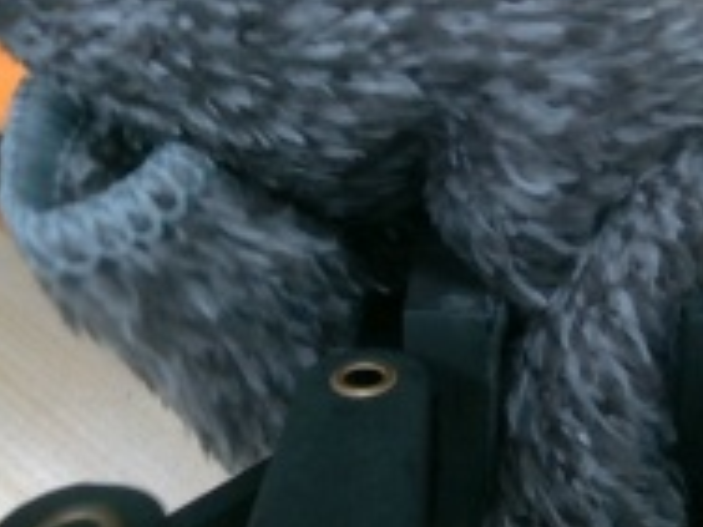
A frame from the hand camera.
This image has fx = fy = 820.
Please report the distance between the lens and the grey cloth at (x=439, y=54). Use cm. A rough figure will do. -> The grey cloth at (x=439, y=54) is at a depth of 7 centimeters.
Tell me the distance from the viewpoint to point (x=327, y=173). Use cm. A rough figure will do. -> Along the camera's viewing axis, point (x=327, y=173) is 8 centimeters out.
At what distance from the camera does point (x=143, y=50) appear, in cm? A rough figure will do. -> Looking through the camera, point (x=143, y=50) is about 8 centimeters away.
Compute the depth of point (x=529, y=502) in camera coordinates. Use cm. A rough figure will do. -> In camera coordinates, point (x=529, y=502) has a depth of 8 centimeters.
